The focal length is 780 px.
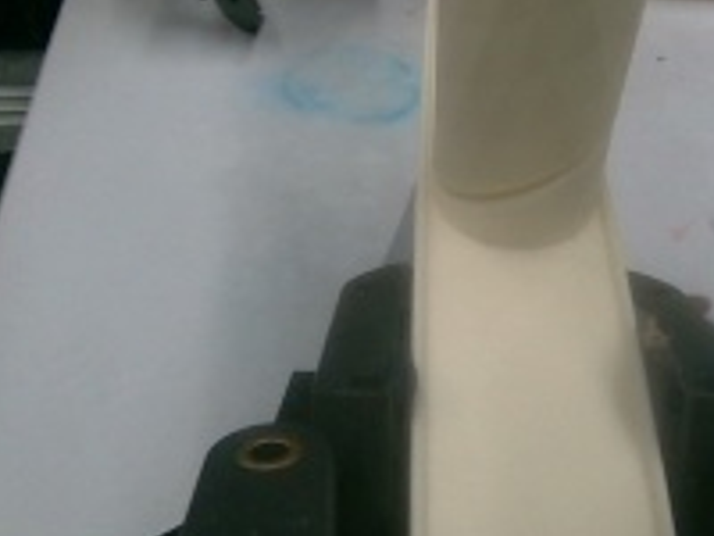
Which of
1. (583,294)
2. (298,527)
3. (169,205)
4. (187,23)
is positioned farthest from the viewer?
(187,23)

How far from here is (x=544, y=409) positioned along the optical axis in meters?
0.082

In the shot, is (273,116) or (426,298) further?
(273,116)

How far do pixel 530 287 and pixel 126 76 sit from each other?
0.221 m

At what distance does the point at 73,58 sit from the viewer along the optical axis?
11.29 inches

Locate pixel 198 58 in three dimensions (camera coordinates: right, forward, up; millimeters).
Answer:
(-55, 286, 73)

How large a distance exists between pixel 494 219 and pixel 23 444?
0.132m

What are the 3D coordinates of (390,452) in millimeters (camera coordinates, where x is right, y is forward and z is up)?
(4, 78, -19)

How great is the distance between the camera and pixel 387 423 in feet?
0.256

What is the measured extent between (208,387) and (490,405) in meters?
0.119

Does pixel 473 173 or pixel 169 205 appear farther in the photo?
pixel 169 205

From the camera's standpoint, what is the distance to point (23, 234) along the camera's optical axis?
228mm

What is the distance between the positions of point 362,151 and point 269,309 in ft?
0.226

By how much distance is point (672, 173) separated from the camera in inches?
9.51

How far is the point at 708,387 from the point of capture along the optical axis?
75mm

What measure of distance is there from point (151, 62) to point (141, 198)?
7.1cm

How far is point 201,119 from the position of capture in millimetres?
262

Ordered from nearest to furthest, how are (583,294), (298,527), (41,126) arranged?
(298,527), (583,294), (41,126)

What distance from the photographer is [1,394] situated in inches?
7.53

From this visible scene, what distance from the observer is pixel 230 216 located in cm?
23.1

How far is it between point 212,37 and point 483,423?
0.244 meters

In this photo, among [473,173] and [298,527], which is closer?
[298,527]

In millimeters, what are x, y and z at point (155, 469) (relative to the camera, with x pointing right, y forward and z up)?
(-44, 176, -45)
